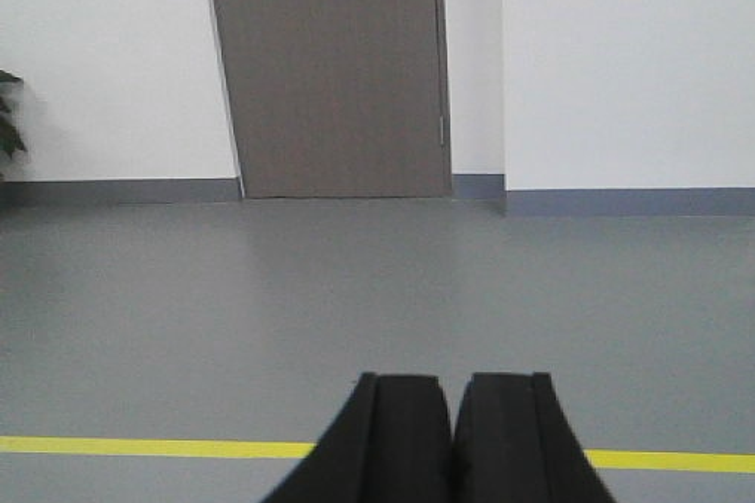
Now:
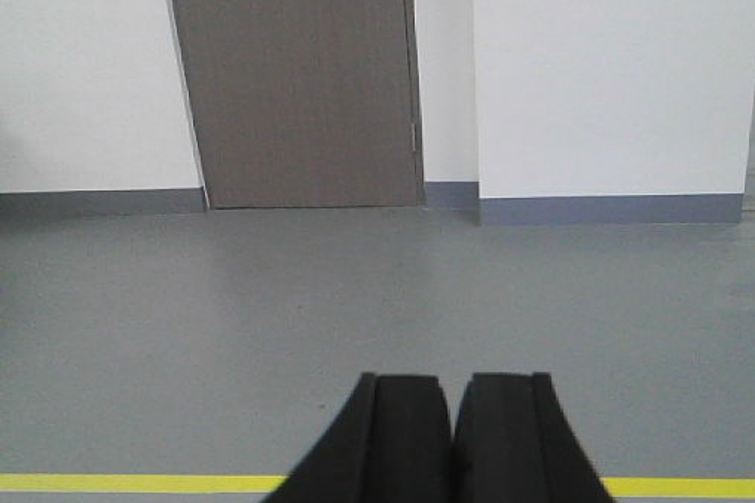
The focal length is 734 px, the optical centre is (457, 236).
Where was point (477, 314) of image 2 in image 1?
[502, 300]
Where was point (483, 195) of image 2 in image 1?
[509, 187]
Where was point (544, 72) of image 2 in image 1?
[570, 67]
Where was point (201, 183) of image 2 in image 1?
[237, 173]
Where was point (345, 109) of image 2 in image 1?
[376, 102]
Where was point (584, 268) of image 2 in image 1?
[607, 258]
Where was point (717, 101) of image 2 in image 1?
[741, 97]
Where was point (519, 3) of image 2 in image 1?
[547, 0]
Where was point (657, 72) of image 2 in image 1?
[682, 67]
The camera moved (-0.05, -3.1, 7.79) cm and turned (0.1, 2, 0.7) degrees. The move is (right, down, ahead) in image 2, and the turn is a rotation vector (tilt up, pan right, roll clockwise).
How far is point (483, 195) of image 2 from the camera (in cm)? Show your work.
In image 1: (509, 187)
Lens distortion: small
Without the rotation = (509, 187) rotated by (-0.1, -2, -0.7) degrees = (483, 188)
Parallax in y = 188 - 195 = -7 px, too small to triangulate
Depth: about 272.2 cm
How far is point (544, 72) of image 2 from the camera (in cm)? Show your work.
In image 1: (570, 67)
Lens distortion: small
Without the rotation = (570, 67) rotated by (-0.1, -2, -0.7) degrees = (542, 68)
Parallax in y = 68 - 72 = -4 px, too small to triangulate
Depth: about 254.4 cm
